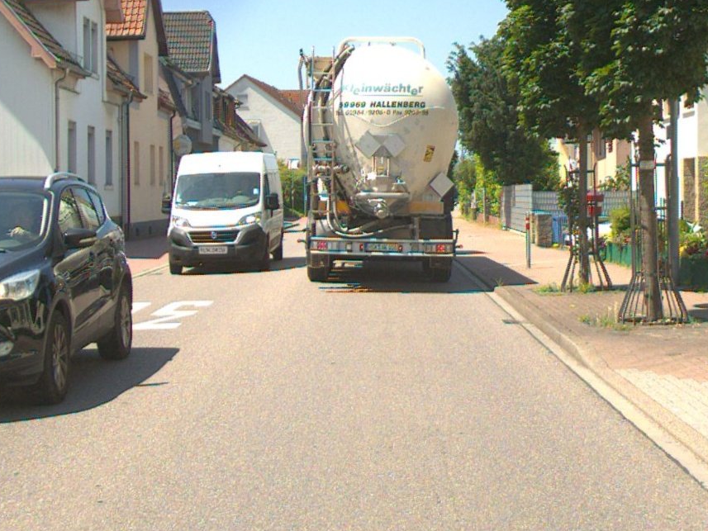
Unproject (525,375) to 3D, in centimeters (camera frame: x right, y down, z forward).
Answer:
(146, 89, 1134)

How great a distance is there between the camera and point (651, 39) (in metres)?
13.3

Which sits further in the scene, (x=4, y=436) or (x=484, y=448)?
(x=4, y=436)

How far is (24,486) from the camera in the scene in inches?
282

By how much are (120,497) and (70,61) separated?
95.8 feet

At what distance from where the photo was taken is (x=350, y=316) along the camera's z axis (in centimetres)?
1666

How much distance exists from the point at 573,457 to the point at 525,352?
17.2ft

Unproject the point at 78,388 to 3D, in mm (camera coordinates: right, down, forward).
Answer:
(-2104, 890, 10357)

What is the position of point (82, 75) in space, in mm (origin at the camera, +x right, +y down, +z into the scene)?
(-7123, -4742, 35091)

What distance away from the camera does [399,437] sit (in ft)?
27.8

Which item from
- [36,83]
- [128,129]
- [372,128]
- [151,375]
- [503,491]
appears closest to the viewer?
[503,491]

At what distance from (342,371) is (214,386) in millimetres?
1323

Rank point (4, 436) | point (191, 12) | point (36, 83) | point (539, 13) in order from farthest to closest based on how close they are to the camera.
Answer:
point (191, 12), point (36, 83), point (539, 13), point (4, 436)

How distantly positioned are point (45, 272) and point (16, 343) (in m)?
0.62

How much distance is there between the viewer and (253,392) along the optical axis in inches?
404

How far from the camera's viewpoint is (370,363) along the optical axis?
39.7 ft

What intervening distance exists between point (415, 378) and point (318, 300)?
833 centimetres

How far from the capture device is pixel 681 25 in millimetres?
13025

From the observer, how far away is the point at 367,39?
69.4 feet

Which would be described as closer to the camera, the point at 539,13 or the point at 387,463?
the point at 387,463

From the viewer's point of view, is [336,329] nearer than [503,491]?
No

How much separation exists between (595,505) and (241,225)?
2134cm

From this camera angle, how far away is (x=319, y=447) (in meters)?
8.11
